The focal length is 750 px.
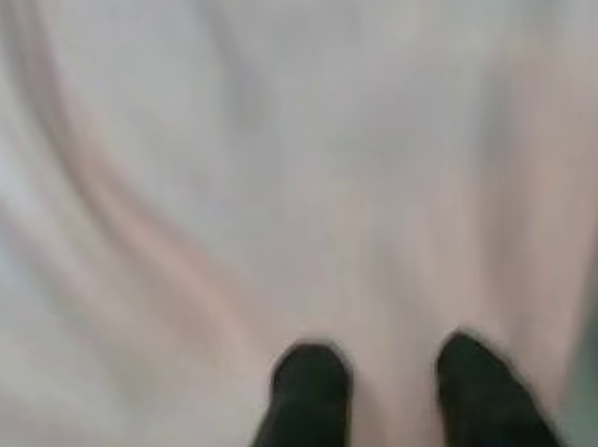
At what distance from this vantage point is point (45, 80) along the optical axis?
133mm

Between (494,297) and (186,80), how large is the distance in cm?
6.3

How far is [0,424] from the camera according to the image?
0.123 meters

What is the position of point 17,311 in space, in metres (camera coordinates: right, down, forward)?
(-0.047, 0.015, 0.127)

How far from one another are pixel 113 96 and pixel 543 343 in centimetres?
8.3

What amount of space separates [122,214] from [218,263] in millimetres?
19

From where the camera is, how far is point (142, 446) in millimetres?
119

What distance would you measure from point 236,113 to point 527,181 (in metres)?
0.050

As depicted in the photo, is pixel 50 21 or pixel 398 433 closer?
pixel 398 433

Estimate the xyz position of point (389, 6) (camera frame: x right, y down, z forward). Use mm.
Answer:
(15, -36, 129)

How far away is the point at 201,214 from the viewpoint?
12.5 cm

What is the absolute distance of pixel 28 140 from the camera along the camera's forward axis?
13.1 centimetres

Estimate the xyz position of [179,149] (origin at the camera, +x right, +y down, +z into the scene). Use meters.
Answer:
(-0.020, -0.012, 0.128)

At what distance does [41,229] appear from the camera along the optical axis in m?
0.127

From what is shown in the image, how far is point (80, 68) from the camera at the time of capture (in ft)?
0.437

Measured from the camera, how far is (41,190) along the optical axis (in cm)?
12.9

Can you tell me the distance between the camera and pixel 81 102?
0.433 ft

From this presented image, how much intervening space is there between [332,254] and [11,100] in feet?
0.201
